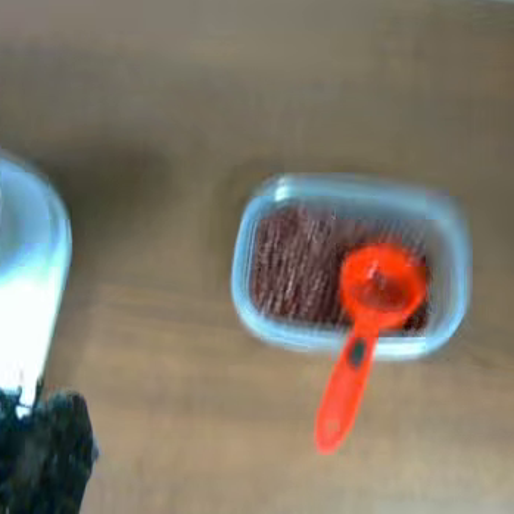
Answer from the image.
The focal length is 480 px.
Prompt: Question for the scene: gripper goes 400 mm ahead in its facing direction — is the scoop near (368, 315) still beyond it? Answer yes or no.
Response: No.

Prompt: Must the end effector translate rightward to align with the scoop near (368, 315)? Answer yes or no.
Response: Yes.

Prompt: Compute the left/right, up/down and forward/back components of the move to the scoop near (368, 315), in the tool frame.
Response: Right by 28 mm, down by 112 mm and forward by 215 mm.

